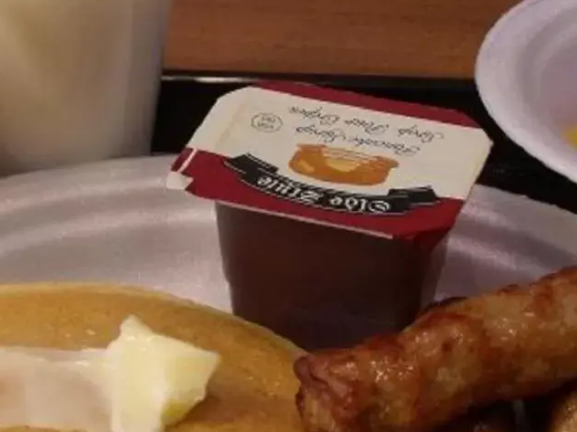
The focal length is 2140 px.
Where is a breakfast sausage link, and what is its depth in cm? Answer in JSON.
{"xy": [489, 353], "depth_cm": 40.9}
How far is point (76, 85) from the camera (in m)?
0.49
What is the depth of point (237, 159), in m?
0.44
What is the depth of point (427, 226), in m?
0.42
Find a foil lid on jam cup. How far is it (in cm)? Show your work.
Position in the image: (331, 205)
Endpoints: (167, 184), (455, 219)
Size in pixels = √((455 - 167)² + (219 - 184)²) = 290 px
Physical size ≈ 6.0 cm
Distance = focal length · physical size / size in pixels = 2140 · 6.0 / 290 = 44.3 cm
